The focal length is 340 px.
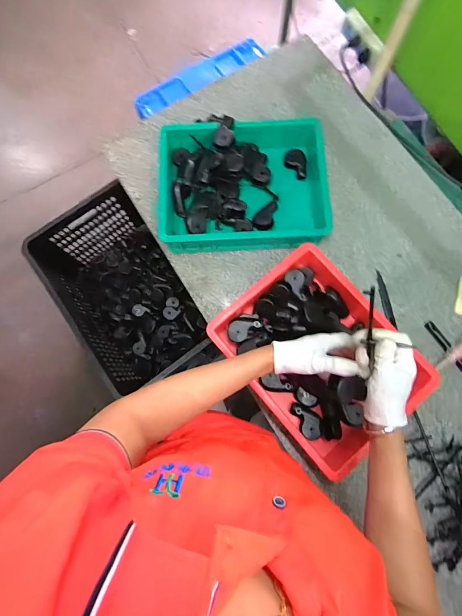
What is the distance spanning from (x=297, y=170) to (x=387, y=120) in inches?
9.63

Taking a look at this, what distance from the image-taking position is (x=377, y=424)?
44.4cm

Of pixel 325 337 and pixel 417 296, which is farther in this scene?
pixel 417 296

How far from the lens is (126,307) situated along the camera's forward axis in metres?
1.028

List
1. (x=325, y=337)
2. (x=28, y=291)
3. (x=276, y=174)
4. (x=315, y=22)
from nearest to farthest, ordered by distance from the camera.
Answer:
1. (x=325, y=337)
2. (x=276, y=174)
3. (x=28, y=291)
4. (x=315, y=22)

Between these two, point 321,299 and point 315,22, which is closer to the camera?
point 321,299

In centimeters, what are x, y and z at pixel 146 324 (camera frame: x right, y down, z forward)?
(-25.4, 4.9, 102.4)

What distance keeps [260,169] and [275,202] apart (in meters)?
0.076

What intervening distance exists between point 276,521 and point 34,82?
2109mm

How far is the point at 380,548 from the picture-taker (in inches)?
16.28

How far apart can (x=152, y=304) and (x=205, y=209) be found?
15.44 inches

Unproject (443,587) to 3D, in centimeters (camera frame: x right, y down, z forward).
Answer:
(35.7, 47.0, 59.1)

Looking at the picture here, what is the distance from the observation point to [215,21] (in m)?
1.661

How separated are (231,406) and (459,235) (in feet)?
2.946

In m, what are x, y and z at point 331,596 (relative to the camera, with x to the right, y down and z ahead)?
(0.064, 0.182, 0.221)

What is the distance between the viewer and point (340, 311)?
2.237 ft

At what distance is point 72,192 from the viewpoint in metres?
1.644

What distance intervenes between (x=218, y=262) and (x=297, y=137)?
1.030 feet

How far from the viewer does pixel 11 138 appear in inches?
65.71

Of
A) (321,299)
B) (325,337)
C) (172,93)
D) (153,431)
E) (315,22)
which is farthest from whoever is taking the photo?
(315,22)

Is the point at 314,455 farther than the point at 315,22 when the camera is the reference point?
No

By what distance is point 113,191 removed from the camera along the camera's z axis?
0.975m

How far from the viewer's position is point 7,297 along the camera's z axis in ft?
4.916
